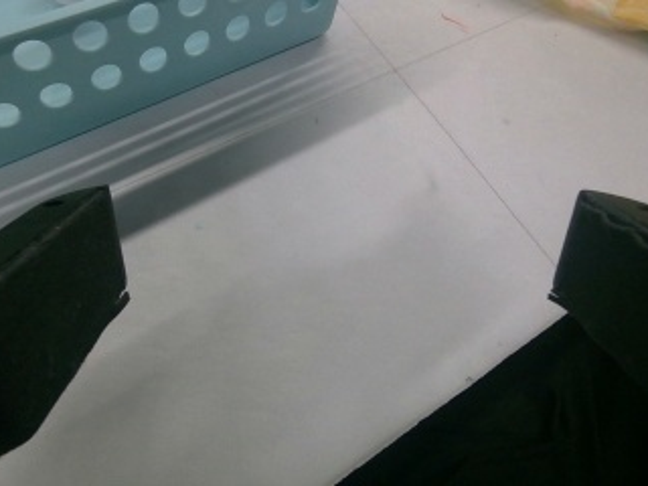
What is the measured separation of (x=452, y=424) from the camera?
12.6cm

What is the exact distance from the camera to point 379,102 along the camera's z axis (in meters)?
0.169

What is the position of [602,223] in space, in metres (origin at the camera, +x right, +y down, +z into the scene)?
(0.046, -0.003, 0.074)

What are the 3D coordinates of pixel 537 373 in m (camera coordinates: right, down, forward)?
(0.065, 0.040, 0.135)

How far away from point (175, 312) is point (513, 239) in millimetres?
115

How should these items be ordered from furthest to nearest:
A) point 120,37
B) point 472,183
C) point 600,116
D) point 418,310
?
point 600,116, point 472,183, point 418,310, point 120,37

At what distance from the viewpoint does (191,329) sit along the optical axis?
0.126 m

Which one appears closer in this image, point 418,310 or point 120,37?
point 120,37

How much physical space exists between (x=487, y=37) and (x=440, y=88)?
40mm

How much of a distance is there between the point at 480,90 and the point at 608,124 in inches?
2.17

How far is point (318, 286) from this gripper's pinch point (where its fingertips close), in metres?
0.035

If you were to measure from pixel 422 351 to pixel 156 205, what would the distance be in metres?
0.094

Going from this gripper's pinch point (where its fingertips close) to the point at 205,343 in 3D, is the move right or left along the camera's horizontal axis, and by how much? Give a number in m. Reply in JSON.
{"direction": "left", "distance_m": 0.035}

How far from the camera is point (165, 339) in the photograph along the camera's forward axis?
0.124 meters

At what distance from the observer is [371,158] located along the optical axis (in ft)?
0.519

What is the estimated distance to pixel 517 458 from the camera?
0.125 m

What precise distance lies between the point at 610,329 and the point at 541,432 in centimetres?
6.9

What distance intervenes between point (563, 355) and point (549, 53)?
133 millimetres

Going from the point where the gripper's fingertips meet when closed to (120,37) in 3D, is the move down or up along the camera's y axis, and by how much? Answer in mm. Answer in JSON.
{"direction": "up", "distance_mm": 52}

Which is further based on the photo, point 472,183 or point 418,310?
point 472,183

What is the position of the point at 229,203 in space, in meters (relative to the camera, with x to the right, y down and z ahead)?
(-0.031, -0.013, 0.143)

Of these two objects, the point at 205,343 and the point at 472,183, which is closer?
the point at 205,343

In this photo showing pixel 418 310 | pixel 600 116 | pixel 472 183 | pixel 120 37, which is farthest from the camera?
pixel 600 116

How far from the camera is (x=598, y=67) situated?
0.196 metres

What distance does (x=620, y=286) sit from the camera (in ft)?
0.233

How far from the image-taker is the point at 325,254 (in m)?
0.141

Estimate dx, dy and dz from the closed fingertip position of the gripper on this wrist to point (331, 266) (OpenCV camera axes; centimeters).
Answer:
(0.1, 1.2, 3.2)
